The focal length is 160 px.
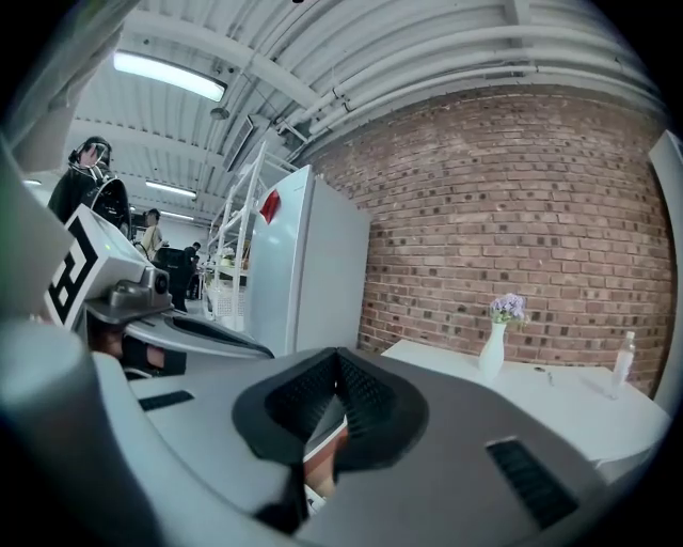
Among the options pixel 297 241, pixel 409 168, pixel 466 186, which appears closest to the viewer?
pixel 297 241

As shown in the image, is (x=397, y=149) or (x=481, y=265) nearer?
(x=481, y=265)

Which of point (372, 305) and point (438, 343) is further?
point (372, 305)

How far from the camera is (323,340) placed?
75.2 cm

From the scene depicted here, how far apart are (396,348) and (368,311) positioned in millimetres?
337

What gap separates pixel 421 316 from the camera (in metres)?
0.815

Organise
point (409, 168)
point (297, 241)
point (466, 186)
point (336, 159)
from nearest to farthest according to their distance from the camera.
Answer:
point (297, 241)
point (466, 186)
point (409, 168)
point (336, 159)

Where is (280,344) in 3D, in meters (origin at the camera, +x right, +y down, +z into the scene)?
(-0.241, 0.315, 0.611)

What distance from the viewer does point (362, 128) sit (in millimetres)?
1241

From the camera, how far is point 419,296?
2.736ft

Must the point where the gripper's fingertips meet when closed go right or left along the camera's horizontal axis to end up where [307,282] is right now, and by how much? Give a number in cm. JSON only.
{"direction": "left", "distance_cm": 12.0}

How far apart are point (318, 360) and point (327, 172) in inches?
67.70

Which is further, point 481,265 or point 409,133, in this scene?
point 409,133

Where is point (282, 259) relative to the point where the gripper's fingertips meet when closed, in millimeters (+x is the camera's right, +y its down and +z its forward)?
(-227, -91, 546)

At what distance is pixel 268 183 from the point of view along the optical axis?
129.7 cm

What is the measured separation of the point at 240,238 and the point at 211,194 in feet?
12.867

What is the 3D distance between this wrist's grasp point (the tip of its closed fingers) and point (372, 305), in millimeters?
957

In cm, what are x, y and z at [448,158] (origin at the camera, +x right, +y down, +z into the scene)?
(67.1, -66.8, 76.2)

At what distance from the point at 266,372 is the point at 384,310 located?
971 millimetres

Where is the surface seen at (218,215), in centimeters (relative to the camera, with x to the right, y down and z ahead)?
(-189.3, -83.4, 214.2)

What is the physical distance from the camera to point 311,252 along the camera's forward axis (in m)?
0.663

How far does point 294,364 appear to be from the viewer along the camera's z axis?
8.1 cm

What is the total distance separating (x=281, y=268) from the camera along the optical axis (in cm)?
64.9

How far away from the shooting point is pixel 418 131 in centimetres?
89.0

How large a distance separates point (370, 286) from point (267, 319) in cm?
65.4

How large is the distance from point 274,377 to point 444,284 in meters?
0.905

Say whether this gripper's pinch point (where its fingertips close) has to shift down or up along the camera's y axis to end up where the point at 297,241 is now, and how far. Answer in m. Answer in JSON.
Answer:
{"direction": "up", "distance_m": 0.154}
